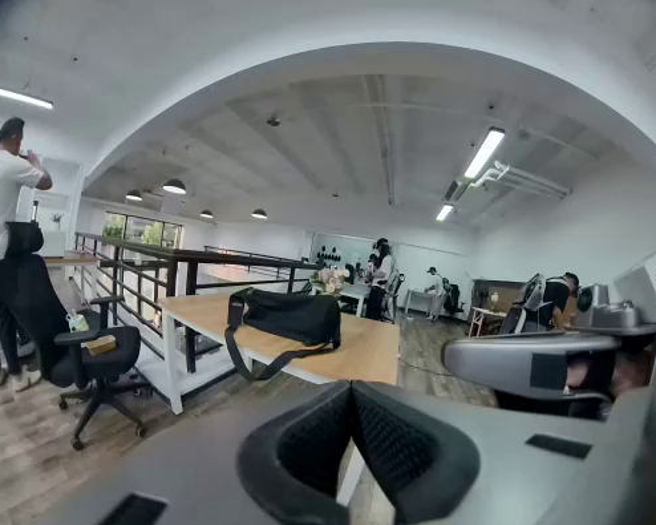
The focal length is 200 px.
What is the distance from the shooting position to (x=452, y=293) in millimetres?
5141

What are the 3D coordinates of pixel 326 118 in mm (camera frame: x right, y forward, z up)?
(-77, 3312, 2620)

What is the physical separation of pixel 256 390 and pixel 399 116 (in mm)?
3859

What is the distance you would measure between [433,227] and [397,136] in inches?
138.32

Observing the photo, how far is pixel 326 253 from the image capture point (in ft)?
22.105

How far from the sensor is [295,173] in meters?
5.845

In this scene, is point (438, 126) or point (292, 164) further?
point (292, 164)

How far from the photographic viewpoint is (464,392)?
1636 mm

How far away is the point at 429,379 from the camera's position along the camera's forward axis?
193.1 centimetres

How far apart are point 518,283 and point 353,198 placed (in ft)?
17.435

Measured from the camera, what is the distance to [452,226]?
5.527m

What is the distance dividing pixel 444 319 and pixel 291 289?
15.876 ft

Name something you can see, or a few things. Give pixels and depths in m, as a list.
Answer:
- bag (286, 315): 0.796 m

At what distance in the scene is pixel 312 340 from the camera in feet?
2.334

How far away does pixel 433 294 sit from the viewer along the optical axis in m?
5.153

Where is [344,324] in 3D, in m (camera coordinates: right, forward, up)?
(0.089, 1.062, -0.343)

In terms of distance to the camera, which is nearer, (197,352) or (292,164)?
(197,352)
